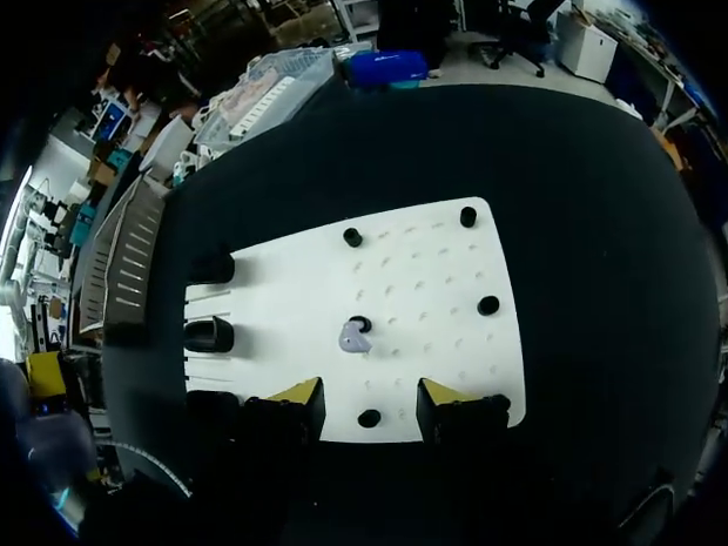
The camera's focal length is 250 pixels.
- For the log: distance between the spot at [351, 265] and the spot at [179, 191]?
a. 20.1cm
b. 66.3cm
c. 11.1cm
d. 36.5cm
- d. 36.5cm
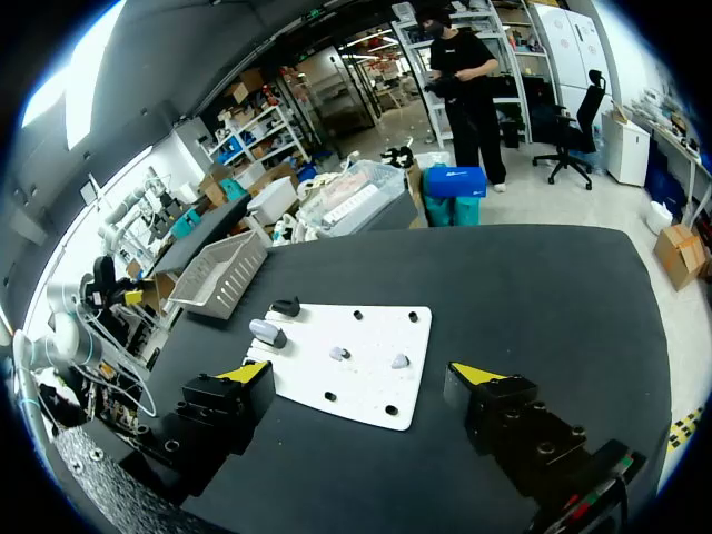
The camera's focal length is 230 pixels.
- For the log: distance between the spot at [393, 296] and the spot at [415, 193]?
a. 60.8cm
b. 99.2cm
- b. 99.2cm
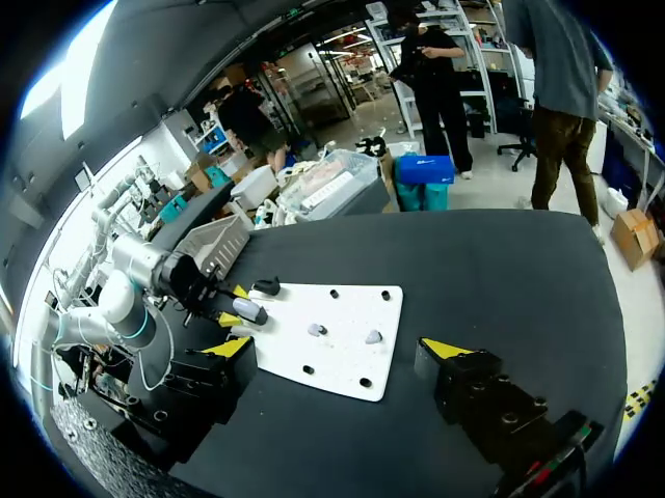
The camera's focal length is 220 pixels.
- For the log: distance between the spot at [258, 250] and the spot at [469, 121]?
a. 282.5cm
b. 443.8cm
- a. 282.5cm
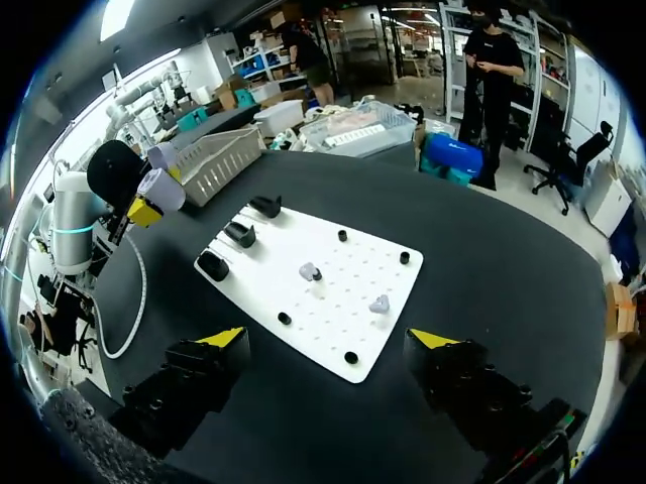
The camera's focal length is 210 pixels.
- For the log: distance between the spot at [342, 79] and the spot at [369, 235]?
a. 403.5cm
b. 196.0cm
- a. 403.5cm
